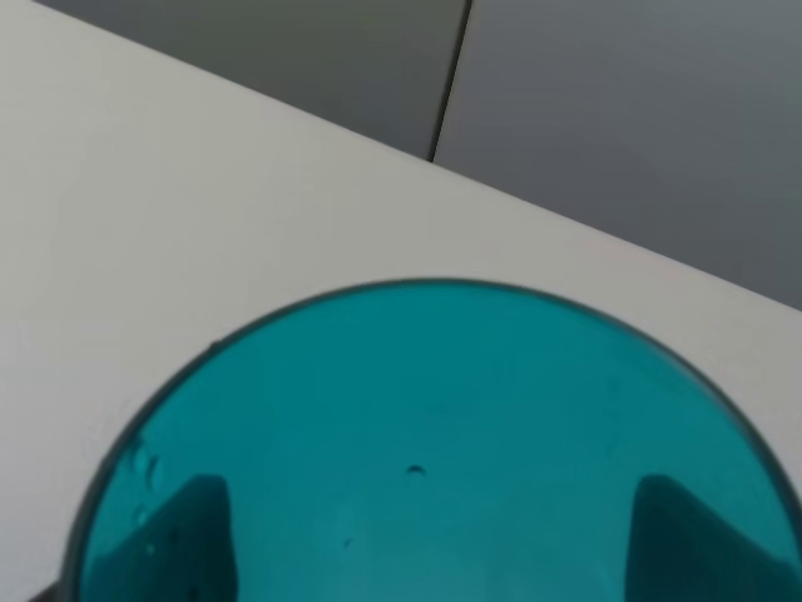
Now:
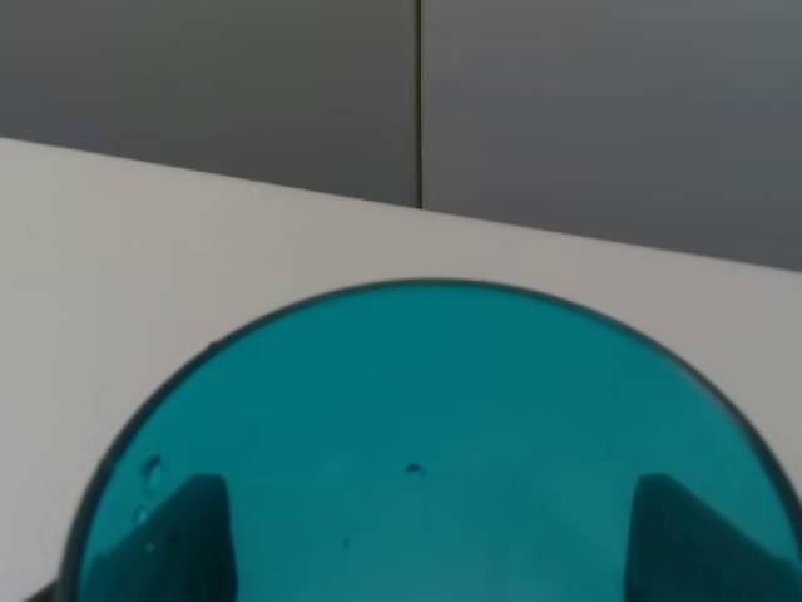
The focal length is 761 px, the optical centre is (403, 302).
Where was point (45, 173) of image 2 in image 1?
[95, 57]
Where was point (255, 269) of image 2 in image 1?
[290, 195]
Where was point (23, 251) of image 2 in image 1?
[66, 129]
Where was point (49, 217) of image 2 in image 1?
[95, 102]
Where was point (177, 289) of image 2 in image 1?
[214, 198]
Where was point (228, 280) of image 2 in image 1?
[264, 201]
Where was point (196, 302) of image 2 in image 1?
[231, 215]
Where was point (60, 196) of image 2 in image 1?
[108, 83]
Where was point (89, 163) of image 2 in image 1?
[140, 57]
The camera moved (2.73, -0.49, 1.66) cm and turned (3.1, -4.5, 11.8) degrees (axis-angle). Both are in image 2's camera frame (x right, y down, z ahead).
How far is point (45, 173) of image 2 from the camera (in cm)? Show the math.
Same point in image 1: (95, 57)
Lens distortion: small
With the camera's turn undone = (95, 57) rotated by (-3.1, 4.5, -11.8) degrees = (129, 167)
Shift in x = 129 - 45 = 84 px
Pixels from centre = 129 - 403 = -274 px
Depth = (focal length · move right - pixels from centre · move ahead) / shift = (761 · 2.73 - (-274) · 1.66) / 84 = (2077.53 - (-454.84)) / 84 = 2532.37 / 84 = 30.1 cm
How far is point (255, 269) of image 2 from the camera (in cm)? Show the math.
Same point in image 1: (290, 195)
Lens distortion: small
With the camera's turn undone = (290, 195) rotated by (-3.1, 4.5, -11.8) degrees = (336, 256)
Shift in x = 336 - 255 = 81 px
Pixels from centre = 336 - 403 = -67 px
Depth = (focal length · move right - pixels from centre · move ahead) / shift = (761 · 2.73 - (-67) · 1.66) / 81 = (2077.53 - (-111.22)) / 81 = 2188.75 / 81 = 27.0 cm
